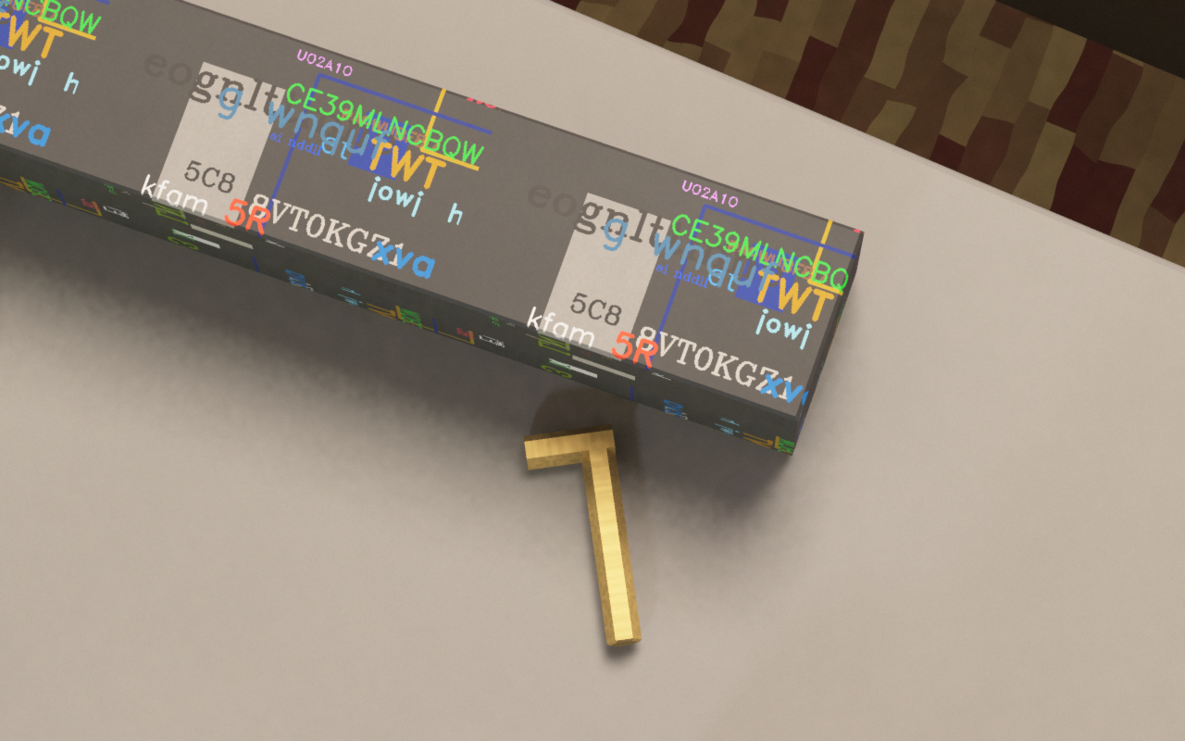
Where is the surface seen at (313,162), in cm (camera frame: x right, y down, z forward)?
(-5.9, -4.4, 100.0)

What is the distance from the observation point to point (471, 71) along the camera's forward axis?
3.430 ft

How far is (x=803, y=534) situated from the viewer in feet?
3.36

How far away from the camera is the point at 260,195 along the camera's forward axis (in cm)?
99.9

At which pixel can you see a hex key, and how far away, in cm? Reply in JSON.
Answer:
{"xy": [602, 519], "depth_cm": 101.8}

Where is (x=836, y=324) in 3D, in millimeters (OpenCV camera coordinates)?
(52, -10, 1021)

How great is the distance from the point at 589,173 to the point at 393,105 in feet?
0.14

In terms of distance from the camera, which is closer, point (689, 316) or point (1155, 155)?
point (689, 316)

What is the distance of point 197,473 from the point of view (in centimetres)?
102.8

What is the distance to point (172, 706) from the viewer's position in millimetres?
1018

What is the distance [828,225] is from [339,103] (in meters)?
0.11

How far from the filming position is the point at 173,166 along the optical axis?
3.283ft

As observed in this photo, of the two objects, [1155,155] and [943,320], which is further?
[1155,155]

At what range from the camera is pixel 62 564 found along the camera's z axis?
1.02 metres

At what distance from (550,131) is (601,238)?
2.5 cm

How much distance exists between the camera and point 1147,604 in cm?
102.0

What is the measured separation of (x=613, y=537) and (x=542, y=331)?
2.07 inches
